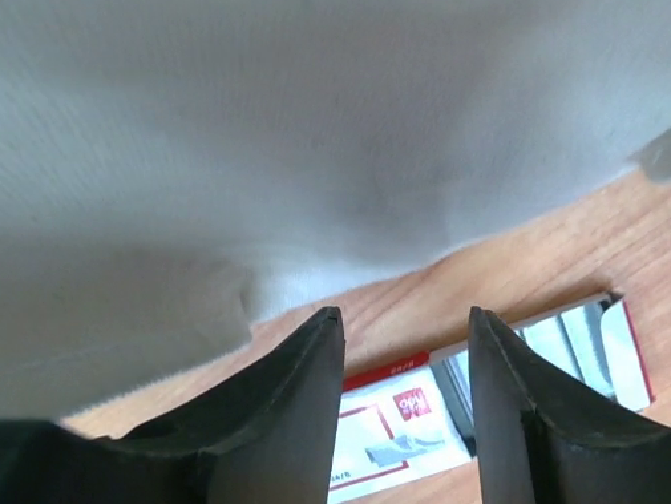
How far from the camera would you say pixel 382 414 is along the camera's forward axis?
18.4cm

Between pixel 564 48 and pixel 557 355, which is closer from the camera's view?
pixel 564 48

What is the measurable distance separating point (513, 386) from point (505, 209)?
0.283 feet

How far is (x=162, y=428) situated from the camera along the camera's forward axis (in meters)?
0.077

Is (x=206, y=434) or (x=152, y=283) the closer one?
(x=206, y=434)

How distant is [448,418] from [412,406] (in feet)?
0.040

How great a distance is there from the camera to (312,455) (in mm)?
104

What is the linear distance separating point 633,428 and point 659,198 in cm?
11.4

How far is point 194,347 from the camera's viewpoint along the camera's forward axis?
151 millimetres

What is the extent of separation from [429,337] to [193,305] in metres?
0.076

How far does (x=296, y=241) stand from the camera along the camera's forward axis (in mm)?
161

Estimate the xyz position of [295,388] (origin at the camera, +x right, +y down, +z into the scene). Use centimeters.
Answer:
(-0.6, 2.2, 9.5)

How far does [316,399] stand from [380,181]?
63 mm

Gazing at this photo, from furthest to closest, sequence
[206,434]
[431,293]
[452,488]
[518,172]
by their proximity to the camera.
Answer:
[452,488]
[431,293]
[518,172]
[206,434]

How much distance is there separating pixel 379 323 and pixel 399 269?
21 millimetres

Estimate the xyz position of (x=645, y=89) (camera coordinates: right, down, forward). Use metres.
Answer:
(0.081, -0.043, 0.140)

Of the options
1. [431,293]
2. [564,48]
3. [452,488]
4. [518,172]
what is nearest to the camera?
[564,48]

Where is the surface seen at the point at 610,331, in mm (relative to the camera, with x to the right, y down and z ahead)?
(83, 24, 163)

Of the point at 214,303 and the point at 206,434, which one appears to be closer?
the point at 206,434

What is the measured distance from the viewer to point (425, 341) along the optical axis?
0.606 ft

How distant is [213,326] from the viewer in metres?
0.156

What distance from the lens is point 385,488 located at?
19.3 centimetres

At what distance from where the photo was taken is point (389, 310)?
18.4 cm
